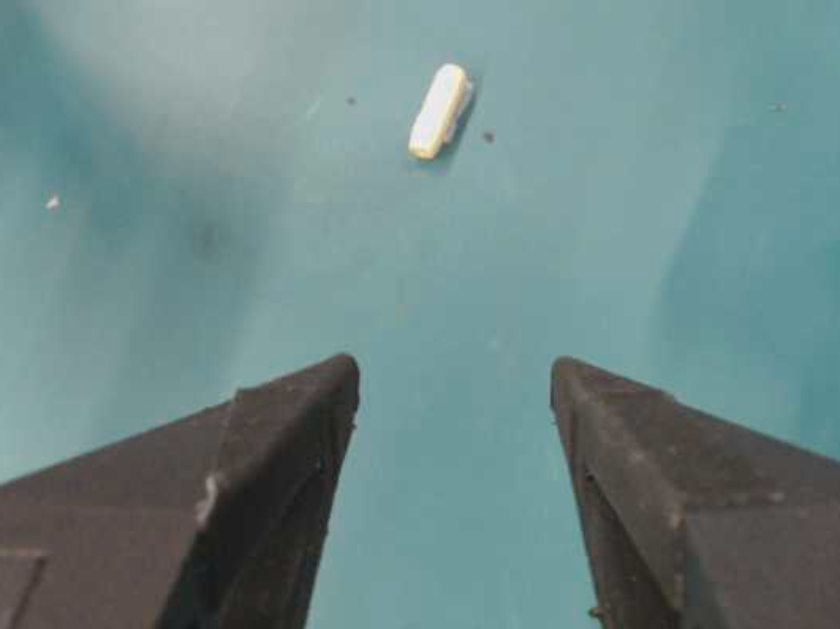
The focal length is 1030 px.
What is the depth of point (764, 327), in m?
0.247
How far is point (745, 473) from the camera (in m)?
0.095
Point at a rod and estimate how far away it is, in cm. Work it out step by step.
Location: (438, 111)
Edge pixels: (421, 158), (461, 67)
Span in pixels = √((461 - 421)² + (158 - 67)²) = 99 px
True span ≈ 2.5 cm
Depth = focal length · true span / span in pixels = 1030 · 2.5 / 99 = 26.0 cm
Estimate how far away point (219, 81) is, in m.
0.267
